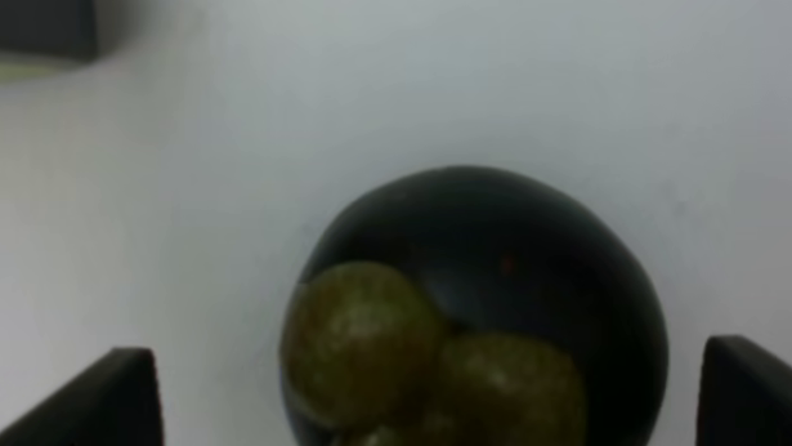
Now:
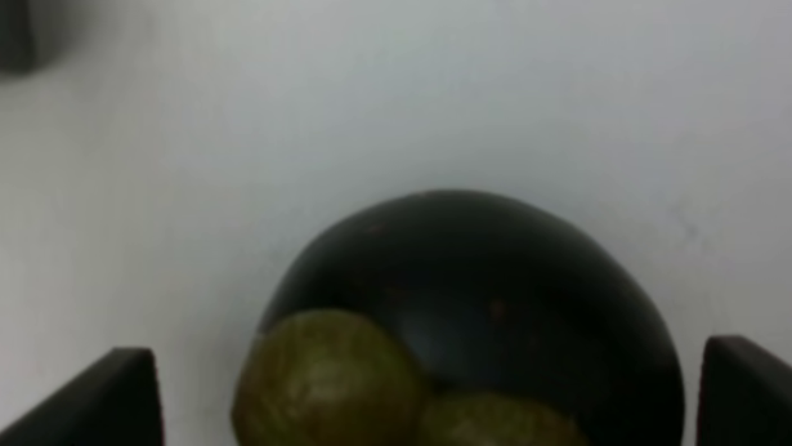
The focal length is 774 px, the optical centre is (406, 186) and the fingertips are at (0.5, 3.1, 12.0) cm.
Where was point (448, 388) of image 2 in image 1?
[463, 330]
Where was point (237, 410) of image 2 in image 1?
[285, 347]
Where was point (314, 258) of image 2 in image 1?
[348, 222]
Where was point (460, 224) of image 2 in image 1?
[471, 193]
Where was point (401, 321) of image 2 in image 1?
[423, 274]
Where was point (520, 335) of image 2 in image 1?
[523, 287]
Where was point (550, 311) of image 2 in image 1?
[549, 267]
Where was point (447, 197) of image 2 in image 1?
[463, 172]
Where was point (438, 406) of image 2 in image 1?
[455, 343]
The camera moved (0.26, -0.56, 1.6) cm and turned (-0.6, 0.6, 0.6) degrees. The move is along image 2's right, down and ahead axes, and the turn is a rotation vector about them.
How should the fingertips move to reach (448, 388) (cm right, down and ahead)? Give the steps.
Same point in image 1: (463, 330)
Lens distortion: small
With the camera's turn undone = (463, 330) rotated by (0.6, -0.6, -0.6) degrees = (456, 321)
Parallax in y = 321 - 388 = -67 px
Pixels from centre = 321 - 186 = 135 px
Depth = (focal length * move down - pixels from centre * move ahead) / parallax = (774 * (-0.56) - 135 * 1.6) / (-67) = (-433.44 - 216) / (-67) = -649.44 / (-67) = 9.7 cm
Right of the camera = (x - centre x) * depth / focal length = (448 - 406) * 9.7 / 774 = 0.5 cm
Down from the camera = (y - centre y) * depth / focal length = (388 - 186) * 9.7 / 774 = 2.5 cm
Offset = (right, down, depth) - fingertips = (0.5, 2.5, 9.7) - (0.5, 3.1, 12.0) = (0.0, -0.6, -2.3) cm
Between the fingers? maybe
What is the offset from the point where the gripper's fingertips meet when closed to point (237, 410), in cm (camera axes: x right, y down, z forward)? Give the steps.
Same point in image 1: (285, 347)
Lens distortion: small
With the camera's turn undone = (285, 347) rotated by (0.6, -0.6, -0.6) degrees = (279, 340)
Parallax in y = 340 - 410 = -70 px
Pixels from centre = 340 - 186 = 154 px
Depth = (focal length * move down - pixels from centre * move ahead) / parallax = (774 * (-0.56) - 154 * 1.6) / (-70) = (-433.44 - 246.4) / (-70) = -679.84 / (-70) = 9.7 cm
Right of the camera = (x - centre x) * depth / focal length = (237 - 406) * 9.7 / 774 = -2.1 cm
Down from the camera = (y - centre y) * depth / focal length = (410 - 186) * 9.7 / 774 = 2.8 cm
Offset = (right, down, depth) - fingertips = (-2.1, 2.8, 9.7) - (0.5, 3.1, 12.0) = (-2.6, -0.3, -2.3) cm
Between the fingers? maybe
